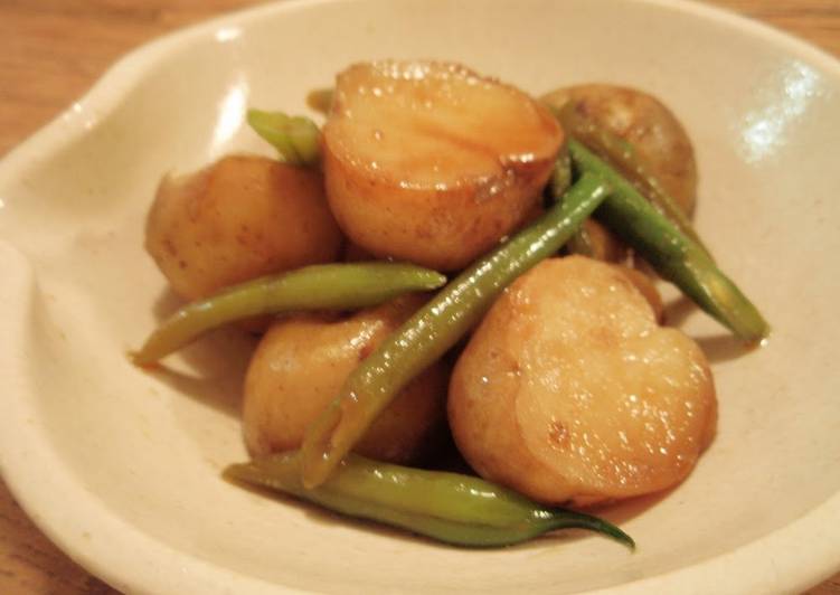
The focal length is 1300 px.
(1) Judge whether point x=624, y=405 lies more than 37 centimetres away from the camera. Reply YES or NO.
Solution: NO
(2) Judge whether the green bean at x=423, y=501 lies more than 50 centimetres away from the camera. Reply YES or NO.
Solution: NO
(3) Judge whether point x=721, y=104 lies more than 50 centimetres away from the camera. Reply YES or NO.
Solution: NO
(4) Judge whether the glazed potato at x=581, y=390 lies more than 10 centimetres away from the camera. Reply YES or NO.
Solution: YES
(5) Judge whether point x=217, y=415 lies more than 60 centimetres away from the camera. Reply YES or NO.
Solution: NO
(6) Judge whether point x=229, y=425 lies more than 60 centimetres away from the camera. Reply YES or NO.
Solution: NO
